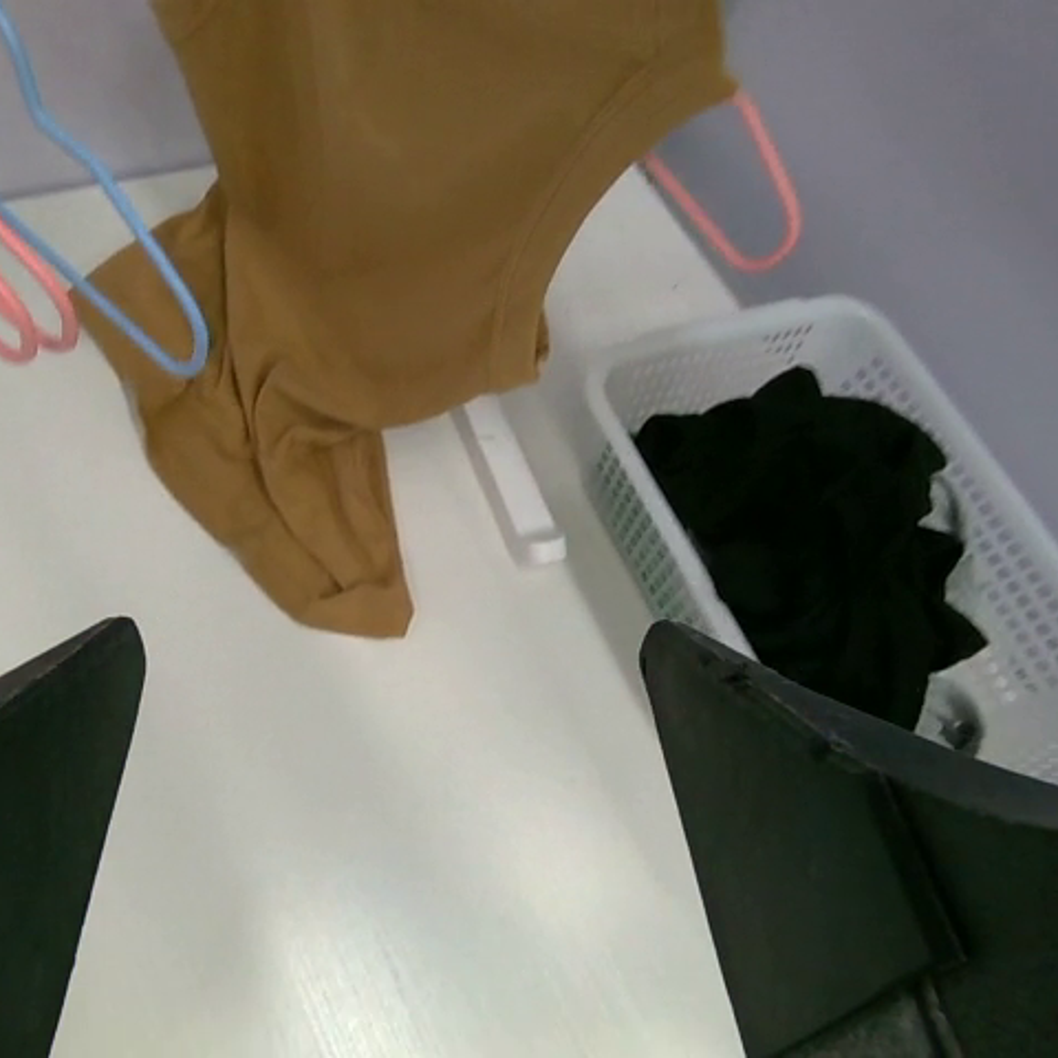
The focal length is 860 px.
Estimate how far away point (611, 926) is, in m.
0.485
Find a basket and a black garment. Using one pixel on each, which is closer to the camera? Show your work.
Basket: at (1037, 684), depth ≈ 56.6 cm
Black garment: at (796, 486), depth ≈ 45.7 cm
Depths: 45.7 < 56.6
Answer: black garment
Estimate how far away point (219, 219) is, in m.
0.620
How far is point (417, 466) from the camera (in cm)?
59.3
